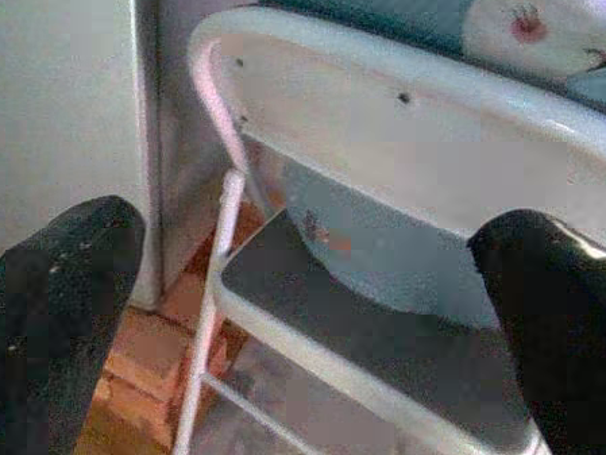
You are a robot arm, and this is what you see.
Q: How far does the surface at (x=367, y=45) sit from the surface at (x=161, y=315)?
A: The vector from the surface at (x=161, y=315) to the surface at (x=367, y=45) has a length of 66.2 cm.
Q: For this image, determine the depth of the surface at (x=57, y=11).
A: Along the camera's viewing axis, the surface at (x=57, y=11) is 52.7 cm out.
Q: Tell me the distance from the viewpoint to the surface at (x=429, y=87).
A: The camera is separated from the surface at (x=429, y=87) by 31.1 cm.
